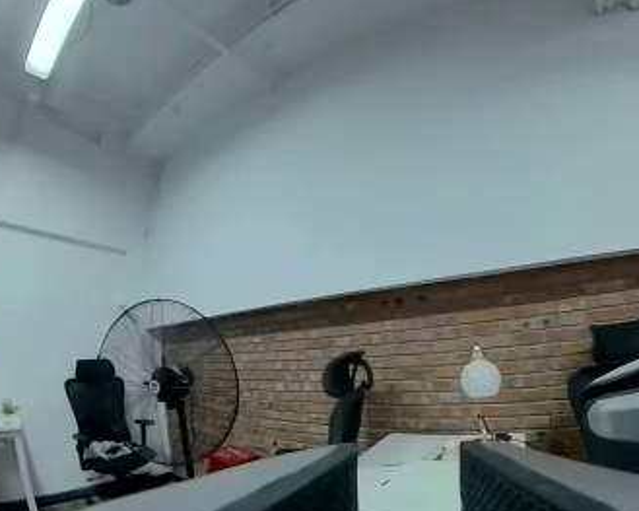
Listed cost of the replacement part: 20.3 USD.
Please tell me the depth of the spot seen at (412, 494) as seen from the camera.
50.5 cm

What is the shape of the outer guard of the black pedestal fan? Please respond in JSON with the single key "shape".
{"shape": "round"}

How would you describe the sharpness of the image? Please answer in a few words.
Somewhat soft and low in detail.

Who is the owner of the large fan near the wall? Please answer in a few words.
The photo cannot show that.

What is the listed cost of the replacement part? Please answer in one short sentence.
The listed cost of the replacement part is 20.3 USD.

